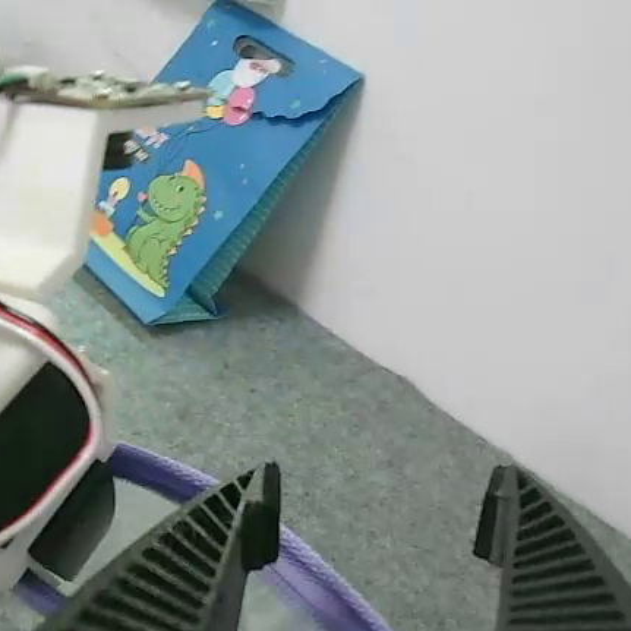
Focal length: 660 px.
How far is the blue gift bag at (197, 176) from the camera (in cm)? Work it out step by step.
Actual size ≈ 26.0 cm
Edge pixels: (120, 300), (288, 33)
Size in the image = √((288 - 120)² + (300 - 33)²) = 315 px
Distance = focal length × actual size / size in the image = 660 × 26.0 / 315 = 54.5 cm
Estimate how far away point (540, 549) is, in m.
0.10
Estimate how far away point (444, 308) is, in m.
0.51
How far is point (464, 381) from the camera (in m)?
0.51
